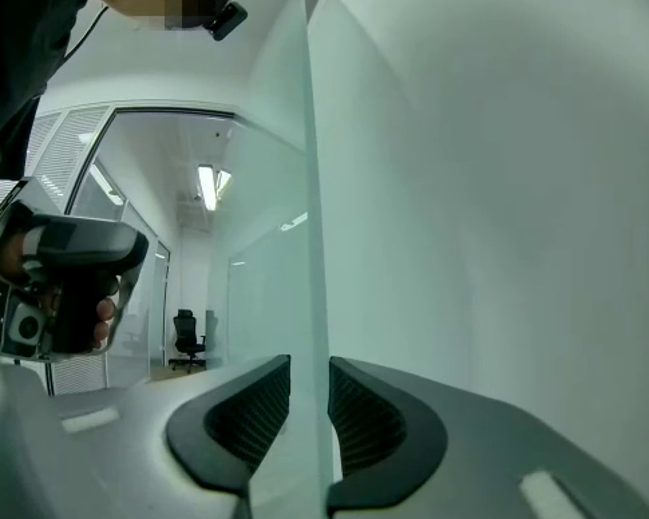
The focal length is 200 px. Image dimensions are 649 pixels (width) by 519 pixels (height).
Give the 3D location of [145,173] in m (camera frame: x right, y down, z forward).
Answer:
(-1.965, -0.972, 1.673)

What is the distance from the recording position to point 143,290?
1.874 meters

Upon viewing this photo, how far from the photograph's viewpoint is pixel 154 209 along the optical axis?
2.054 metres

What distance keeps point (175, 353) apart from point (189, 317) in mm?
658

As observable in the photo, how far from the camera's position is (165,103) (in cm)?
75.2

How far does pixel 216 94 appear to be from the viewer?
2.872ft

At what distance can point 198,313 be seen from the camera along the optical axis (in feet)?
9.636

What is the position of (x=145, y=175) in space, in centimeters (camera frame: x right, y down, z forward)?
(-197.1, -94.4, 168.4)

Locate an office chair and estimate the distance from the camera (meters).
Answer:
(188, 337), 2.539 meters

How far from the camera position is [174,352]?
2562 millimetres

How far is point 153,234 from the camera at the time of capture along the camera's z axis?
82.58 inches

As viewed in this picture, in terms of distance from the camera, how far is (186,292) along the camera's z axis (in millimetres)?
2938
